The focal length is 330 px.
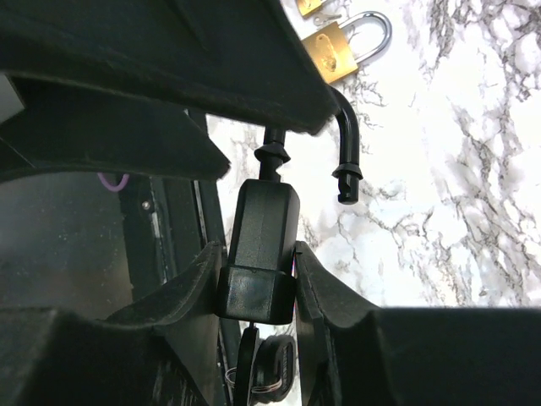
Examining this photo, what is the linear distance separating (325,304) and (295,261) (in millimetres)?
41

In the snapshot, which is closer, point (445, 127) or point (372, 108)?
point (445, 127)

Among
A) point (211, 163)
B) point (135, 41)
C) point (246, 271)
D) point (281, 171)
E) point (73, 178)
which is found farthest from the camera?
point (73, 178)

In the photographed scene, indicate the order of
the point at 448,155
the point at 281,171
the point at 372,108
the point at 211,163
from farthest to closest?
the point at 281,171
the point at 372,108
the point at 448,155
the point at 211,163

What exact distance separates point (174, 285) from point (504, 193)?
352mm

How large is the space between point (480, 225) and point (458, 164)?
2.60 inches

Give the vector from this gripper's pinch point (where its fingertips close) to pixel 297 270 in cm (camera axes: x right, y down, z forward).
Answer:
(1.4, 0.2, -3.8)

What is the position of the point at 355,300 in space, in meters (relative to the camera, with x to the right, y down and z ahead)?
(0.021, 0.024, 0.083)

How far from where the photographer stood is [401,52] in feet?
1.213

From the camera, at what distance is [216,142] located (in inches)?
17.48

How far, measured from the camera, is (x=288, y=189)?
0.115 meters

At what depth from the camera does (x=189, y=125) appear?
164 millimetres

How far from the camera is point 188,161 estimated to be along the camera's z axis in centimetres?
16.2

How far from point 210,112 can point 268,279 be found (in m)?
0.050

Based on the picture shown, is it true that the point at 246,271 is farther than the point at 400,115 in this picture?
No

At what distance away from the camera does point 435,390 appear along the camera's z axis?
0.096 feet

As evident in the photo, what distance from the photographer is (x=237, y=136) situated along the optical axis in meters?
0.434

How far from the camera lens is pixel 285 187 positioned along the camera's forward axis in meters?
0.115

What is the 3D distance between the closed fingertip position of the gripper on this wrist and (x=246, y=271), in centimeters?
4.1

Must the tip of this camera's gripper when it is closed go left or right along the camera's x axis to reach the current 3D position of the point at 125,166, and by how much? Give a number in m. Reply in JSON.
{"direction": "left", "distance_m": 0.060}

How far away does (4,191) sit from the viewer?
586 mm

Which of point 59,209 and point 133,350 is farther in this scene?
point 59,209

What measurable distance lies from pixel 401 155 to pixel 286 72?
12.39 inches

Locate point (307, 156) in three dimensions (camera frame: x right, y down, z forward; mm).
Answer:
(42, -59, 401)

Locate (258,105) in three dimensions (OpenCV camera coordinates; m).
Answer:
(-0.003, -0.024, 0.079)

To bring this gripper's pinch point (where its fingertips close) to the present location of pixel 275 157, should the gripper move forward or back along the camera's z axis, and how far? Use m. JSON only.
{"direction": "back", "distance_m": 0.024}

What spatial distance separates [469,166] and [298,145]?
18.6 cm
